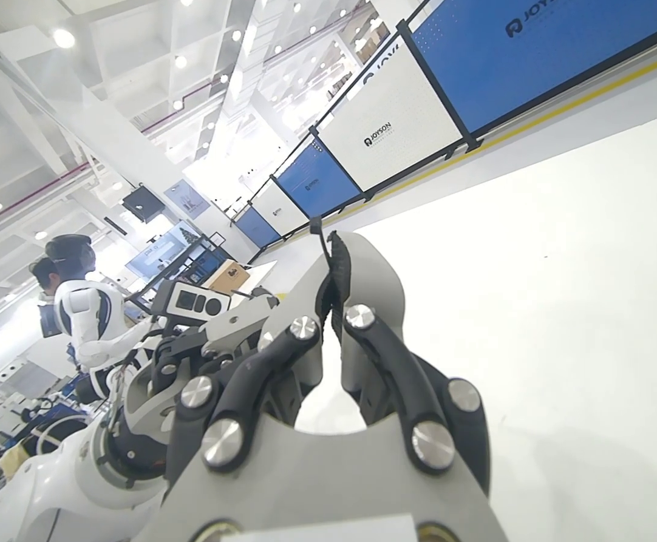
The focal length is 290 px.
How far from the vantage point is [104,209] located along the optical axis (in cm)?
478.5

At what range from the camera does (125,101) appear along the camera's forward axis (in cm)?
431.4

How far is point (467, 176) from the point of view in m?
2.00

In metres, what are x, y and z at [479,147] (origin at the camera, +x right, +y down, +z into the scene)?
(1.254, -1.019, 2.153)

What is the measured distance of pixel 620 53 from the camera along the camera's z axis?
142.5 centimetres

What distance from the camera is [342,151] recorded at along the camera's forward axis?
298.6 cm

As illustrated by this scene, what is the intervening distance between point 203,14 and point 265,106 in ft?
6.15

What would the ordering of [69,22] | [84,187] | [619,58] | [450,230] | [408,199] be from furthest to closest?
[84,187], [69,22], [408,199], [619,58], [450,230]

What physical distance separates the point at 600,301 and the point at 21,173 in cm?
605.7

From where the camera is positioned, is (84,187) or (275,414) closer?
(275,414)

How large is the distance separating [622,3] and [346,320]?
7.943 ft

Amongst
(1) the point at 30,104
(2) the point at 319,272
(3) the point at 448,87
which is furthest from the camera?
(1) the point at 30,104

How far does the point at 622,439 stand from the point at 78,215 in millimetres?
6772

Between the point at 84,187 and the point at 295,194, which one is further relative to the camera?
the point at 84,187

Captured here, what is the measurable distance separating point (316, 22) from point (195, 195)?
4516mm

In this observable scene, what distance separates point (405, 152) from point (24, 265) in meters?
6.31

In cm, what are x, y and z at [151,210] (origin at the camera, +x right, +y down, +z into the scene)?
(-255.5, -89.0, 402.1)

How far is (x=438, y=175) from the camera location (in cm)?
236.1

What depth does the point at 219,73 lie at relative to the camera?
204.89 inches

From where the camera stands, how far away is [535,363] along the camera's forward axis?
0.23 m

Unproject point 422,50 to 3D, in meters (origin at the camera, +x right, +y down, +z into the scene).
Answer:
(0.701, -1.623, 1.898)

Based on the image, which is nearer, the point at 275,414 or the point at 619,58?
the point at 275,414

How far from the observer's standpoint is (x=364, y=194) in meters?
3.28
